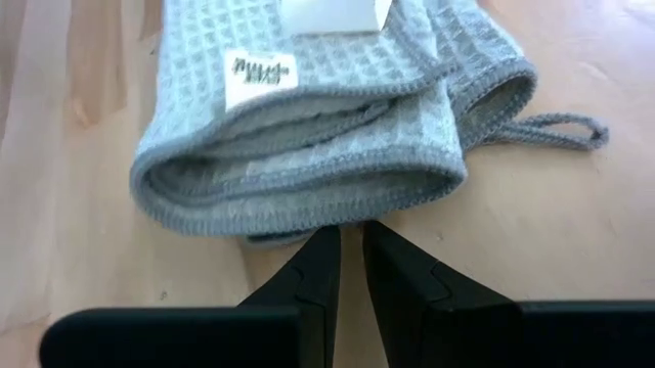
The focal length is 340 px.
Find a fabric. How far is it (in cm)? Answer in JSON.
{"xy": [338, 151], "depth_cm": 9.1}
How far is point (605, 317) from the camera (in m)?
0.036
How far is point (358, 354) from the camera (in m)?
0.099
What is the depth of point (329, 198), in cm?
9.9
